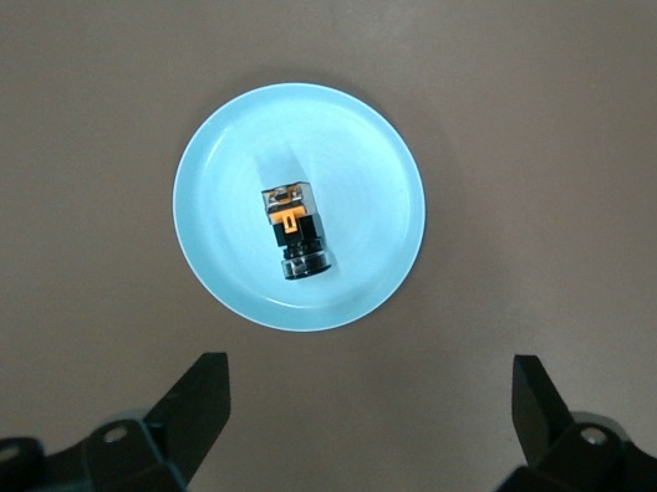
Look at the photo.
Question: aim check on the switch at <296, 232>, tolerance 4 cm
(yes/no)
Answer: no

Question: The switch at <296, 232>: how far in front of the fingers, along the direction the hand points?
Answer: Around 177 mm forward.

